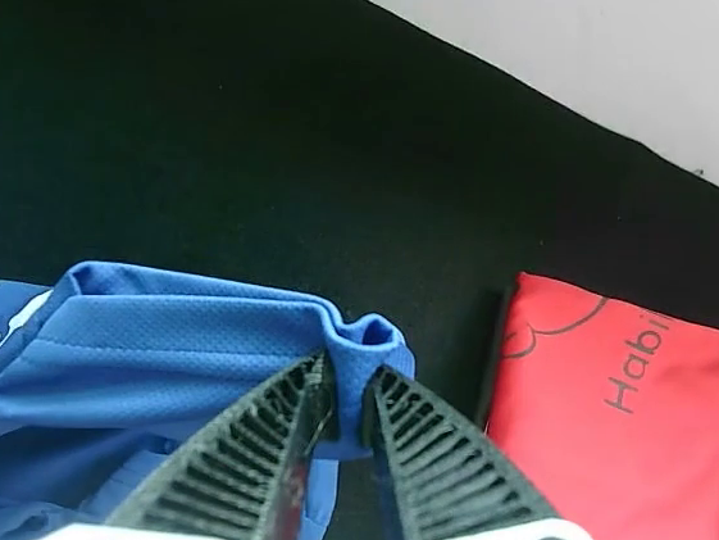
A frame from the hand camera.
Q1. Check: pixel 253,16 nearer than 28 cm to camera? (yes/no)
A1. no

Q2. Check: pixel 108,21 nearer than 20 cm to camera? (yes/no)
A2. no

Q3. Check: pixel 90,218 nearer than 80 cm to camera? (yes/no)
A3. yes

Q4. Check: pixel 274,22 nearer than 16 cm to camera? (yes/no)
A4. no

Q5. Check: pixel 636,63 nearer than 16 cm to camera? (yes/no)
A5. no

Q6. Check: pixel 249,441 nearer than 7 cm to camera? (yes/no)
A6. no

